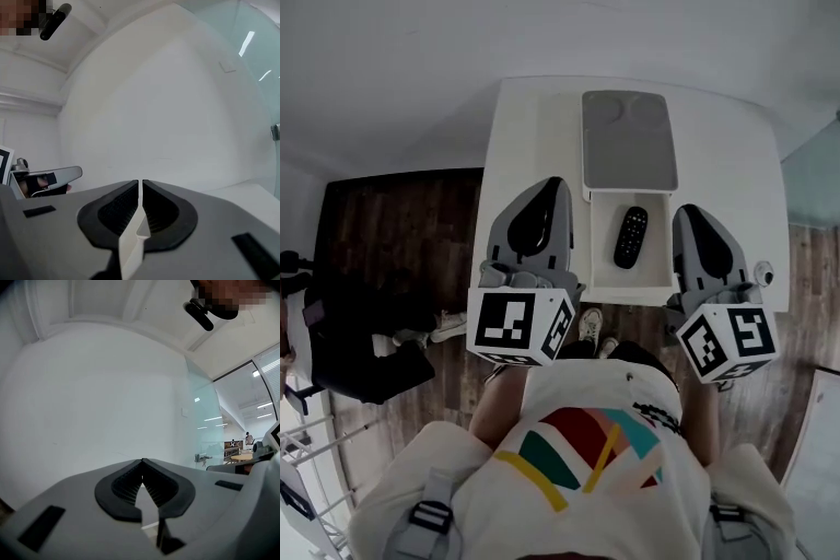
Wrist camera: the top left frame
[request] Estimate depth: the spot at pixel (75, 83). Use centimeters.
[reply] About 102.7 cm.
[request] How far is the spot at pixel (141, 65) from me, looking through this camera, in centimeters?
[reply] I'd say 59.8 cm.
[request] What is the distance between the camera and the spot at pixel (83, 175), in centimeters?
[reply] The spot at pixel (83, 175) sits about 95.2 cm away.
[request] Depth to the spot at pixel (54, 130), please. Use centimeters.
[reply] Around 130.2 cm.
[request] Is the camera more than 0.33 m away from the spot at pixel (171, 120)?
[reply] yes
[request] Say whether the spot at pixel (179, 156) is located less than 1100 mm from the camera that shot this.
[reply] yes
